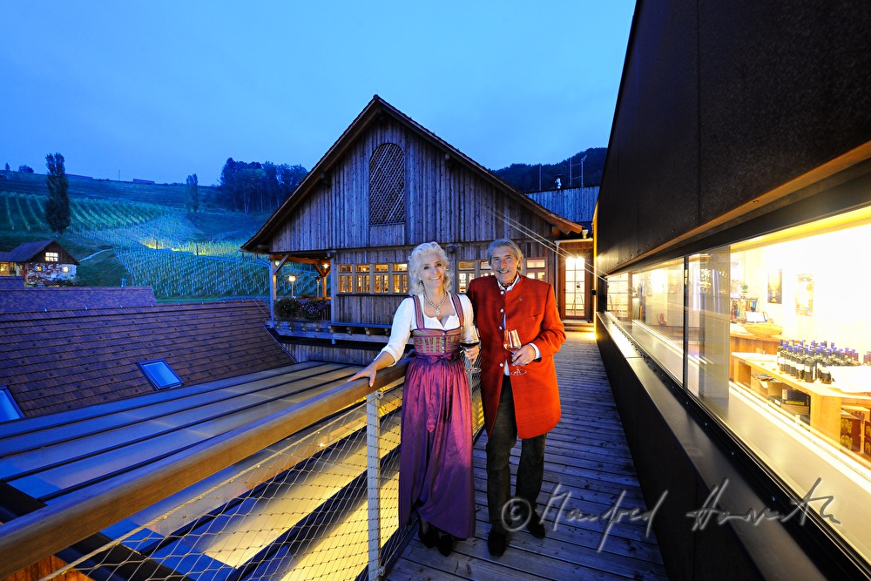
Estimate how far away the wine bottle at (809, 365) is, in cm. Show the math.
Edges: (810, 349), (810, 382)
Physical size: about 8.4 cm
Apparent size = 382 - 349 = 33 px
Focal length: about 360 px
Depth = focal length * physical size / apparent size = 360 * 8.4 / 33 = 91.6 cm
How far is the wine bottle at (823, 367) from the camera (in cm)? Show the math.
Edges: (827, 350), (826, 383)
Physical size: about 7.8 cm
Apparent size = sqrt((827 - 826)^2 + (383 - 350)^2) = 33 px
Depth = focal length * physical size / apparent size = 360 * 7.8 / 33 = 85.1 cm
